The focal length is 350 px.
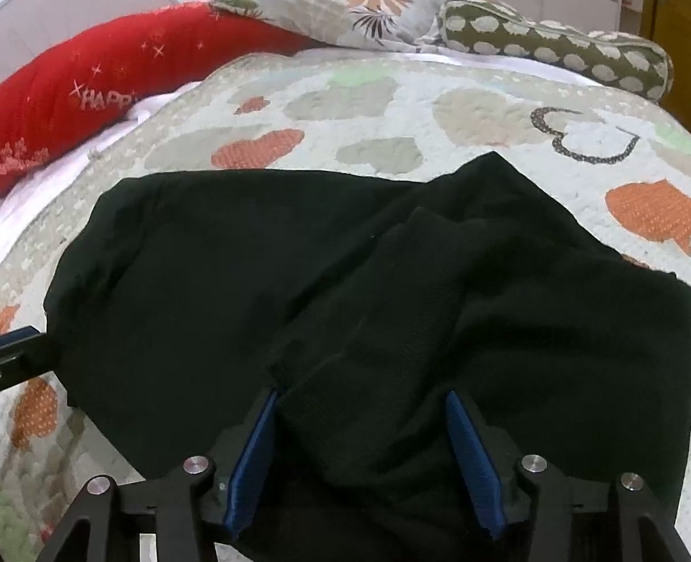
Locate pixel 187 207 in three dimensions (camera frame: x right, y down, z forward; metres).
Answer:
(-0.098, -0.047, 0.199)

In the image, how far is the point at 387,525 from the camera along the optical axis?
0.299ft

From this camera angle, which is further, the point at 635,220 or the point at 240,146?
the point at 240,146

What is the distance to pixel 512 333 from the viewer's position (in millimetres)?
122

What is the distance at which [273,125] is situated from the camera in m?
0.34

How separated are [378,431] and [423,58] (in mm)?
551

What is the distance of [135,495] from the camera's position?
0.204 feet

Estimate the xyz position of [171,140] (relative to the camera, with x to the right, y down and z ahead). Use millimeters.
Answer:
(-216, -177, 372)

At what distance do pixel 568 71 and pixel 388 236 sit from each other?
1.665 ft

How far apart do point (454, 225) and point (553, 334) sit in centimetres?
6.2

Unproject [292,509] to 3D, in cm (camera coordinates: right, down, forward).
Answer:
(-1.9, 7.6, 9.9)

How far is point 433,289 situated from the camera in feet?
0.42

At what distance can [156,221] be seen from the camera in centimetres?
20.1

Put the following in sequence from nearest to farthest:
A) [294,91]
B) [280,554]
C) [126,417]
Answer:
[280,554], [126,417], [294,91]

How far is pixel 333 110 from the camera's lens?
33.7cm

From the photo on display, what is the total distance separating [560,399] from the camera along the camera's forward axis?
108mm

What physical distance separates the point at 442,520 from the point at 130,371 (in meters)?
0.15

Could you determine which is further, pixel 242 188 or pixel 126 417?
pixel 242 188

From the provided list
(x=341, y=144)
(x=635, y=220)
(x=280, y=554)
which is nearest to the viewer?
(x=280, y=554)

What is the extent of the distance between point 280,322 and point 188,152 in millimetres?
281

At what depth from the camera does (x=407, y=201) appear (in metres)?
0.18

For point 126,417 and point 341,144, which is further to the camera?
point 341,144

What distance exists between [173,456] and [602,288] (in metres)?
0.20
